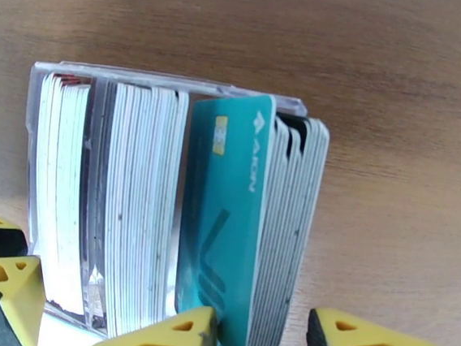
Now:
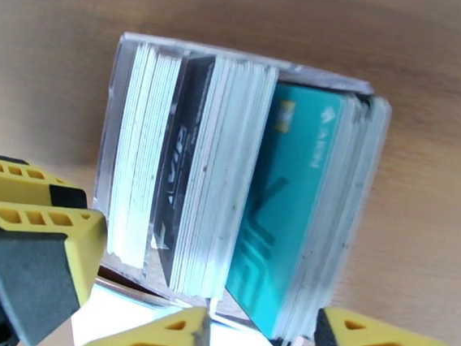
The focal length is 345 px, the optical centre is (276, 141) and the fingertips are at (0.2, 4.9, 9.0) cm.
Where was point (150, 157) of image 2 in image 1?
[69, 200]
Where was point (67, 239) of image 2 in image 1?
[2, 297]
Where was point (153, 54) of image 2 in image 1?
[59, 85]
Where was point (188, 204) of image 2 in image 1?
[109, 256]
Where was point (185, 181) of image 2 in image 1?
[103, 230]
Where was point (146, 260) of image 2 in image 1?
[87, 306]
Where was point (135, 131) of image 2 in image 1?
[51, 174]
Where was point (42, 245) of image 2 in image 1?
out of view
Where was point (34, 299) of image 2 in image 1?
out of view
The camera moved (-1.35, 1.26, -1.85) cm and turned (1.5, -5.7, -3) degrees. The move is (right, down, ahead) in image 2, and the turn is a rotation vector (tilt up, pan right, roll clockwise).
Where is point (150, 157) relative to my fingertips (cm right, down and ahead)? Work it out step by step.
Same point in image 1: (69, 200)
Lens distortion: too large to triangulate
Depth ≈ 12.2 cm
Right of the camera ≈ -4.7 cm
Down from the camera ≈ 0.6 cm
Offset = (right, down, depth) - fingertips = (-4.7, 0.6, 12.2) - (0.2, 4.9, 9.0) = (-4.9, -4.3, 3.2) cm
Between the fingers? no
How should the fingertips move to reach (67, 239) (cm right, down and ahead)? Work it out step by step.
Same point in image 1: (2, 297)
Lens distortion: too large to triangulate
Depth ≈ 10.1 cm
Right of the camera ≈ -7.4 cm
Down from the camera ≈ 3.5 cm
Offset = (right, down, depth) - fingertips = (-7.4, 3.5, 10.1) - (0.2, 4.9, 9.0) = (-7.6, -1.4, 1.1) cm
Between the fingers? no
